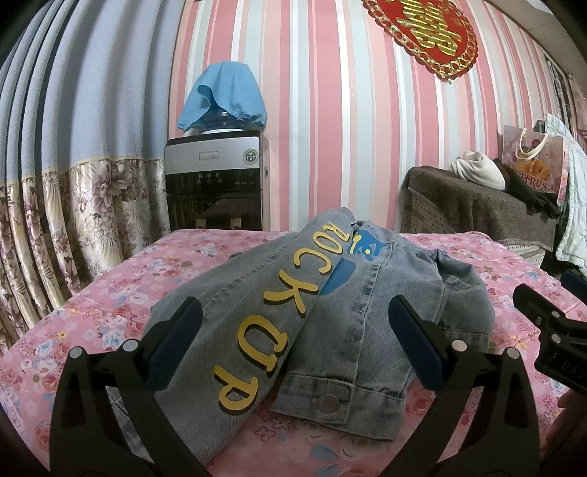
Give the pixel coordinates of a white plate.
no white plate in this image
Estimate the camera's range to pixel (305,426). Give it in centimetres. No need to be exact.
13 cm
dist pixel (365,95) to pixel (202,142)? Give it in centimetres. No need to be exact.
75 cm
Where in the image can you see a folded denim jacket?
(330,323)
